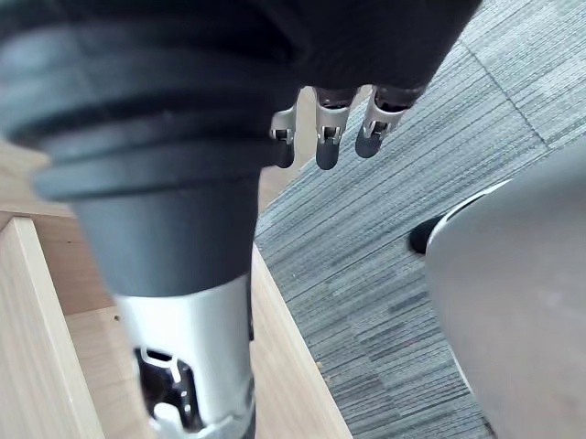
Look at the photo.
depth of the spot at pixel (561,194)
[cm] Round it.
11 cm or so.
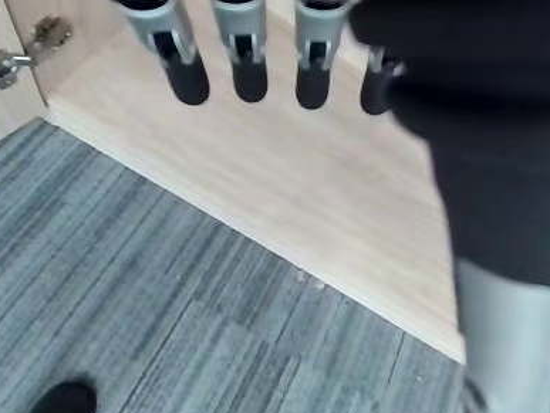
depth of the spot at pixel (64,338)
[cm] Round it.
56 cm or so.
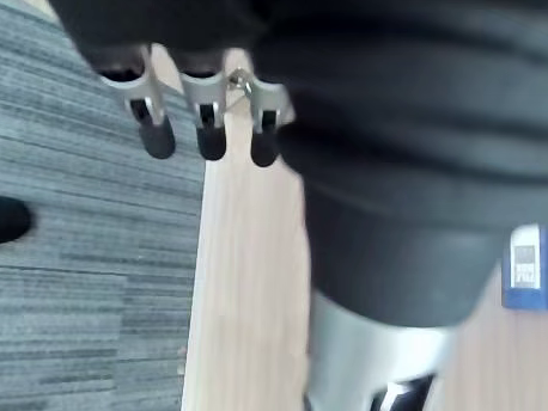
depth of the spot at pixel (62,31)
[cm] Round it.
57 cm or so.
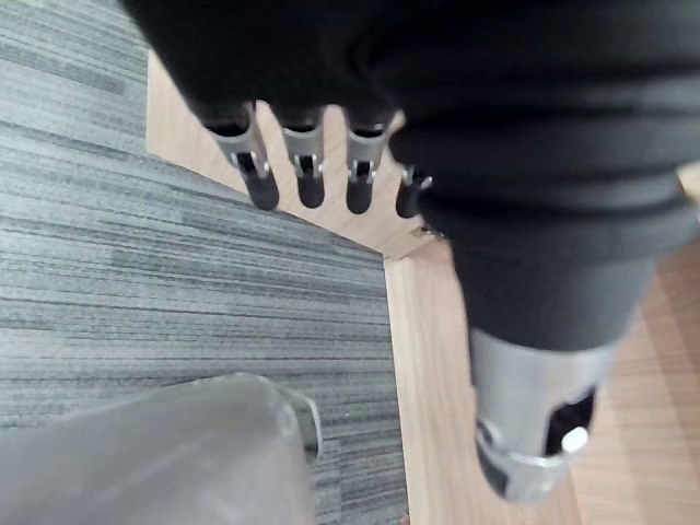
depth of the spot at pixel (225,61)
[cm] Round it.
6 cm or so.
